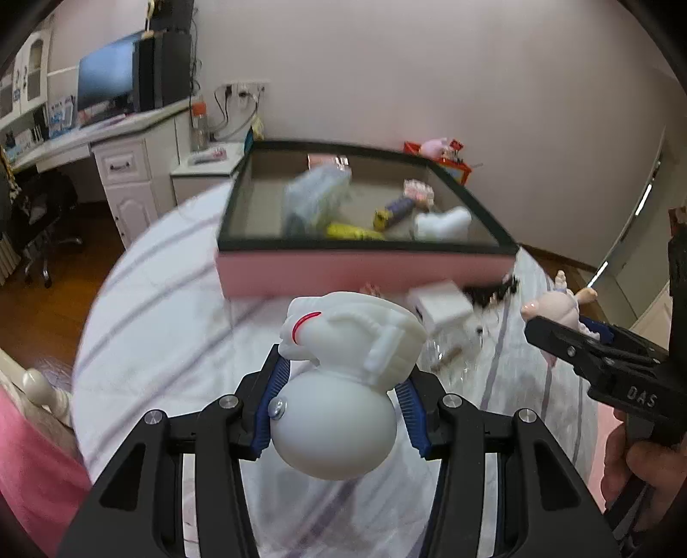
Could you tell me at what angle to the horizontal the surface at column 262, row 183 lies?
Approximately 4 deg.

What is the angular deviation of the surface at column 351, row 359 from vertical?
Approximately 62 deg.

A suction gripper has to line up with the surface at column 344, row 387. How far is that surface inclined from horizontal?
Approximately 10 deg.

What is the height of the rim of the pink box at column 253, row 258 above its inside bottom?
Approximately 5 centimetres.

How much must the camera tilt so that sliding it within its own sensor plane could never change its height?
Approximately 46 deg.

